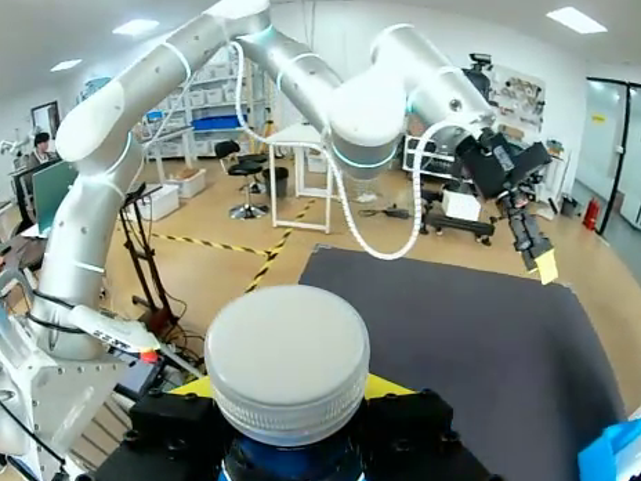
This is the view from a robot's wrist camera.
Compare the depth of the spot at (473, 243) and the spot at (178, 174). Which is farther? the spot at (178, 174)
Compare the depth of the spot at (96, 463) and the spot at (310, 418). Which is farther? the spot at (96, 463)
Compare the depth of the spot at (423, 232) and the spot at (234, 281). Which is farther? the spot at (423, 232)
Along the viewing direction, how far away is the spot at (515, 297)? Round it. approximately 0.5 m
